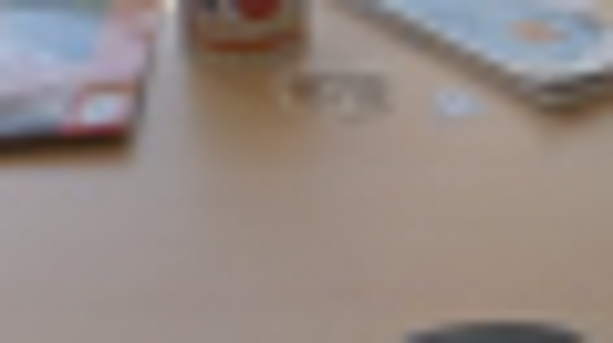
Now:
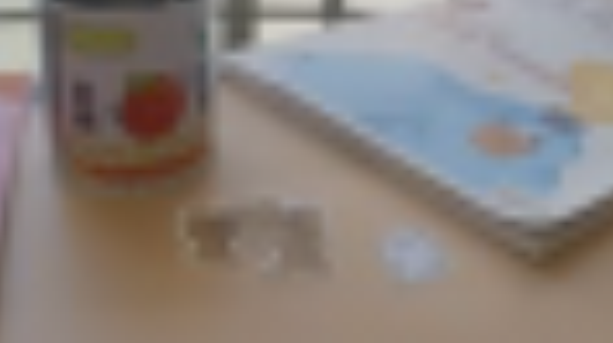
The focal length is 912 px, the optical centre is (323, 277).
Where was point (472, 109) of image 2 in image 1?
[516, 11]
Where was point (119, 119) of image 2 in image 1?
[234, 3]
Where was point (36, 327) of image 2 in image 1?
[168, 147]
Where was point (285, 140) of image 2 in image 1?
[365, 32]
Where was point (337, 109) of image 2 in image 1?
[406, 9]
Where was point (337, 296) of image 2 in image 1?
[396, 127]
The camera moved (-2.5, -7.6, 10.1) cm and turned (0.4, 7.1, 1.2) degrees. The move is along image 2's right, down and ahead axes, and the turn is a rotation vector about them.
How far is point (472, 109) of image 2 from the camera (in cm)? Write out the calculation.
Same point in image 1: (516, 11)
Lens distortion: too large to triangulate
Depth by eye ≈ 43.4 cm
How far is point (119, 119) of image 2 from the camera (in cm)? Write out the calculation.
Same point in image 1: (234, 3)
Lens distortion: too large to triangulate
Depth by eye ≈ 35.0 cm
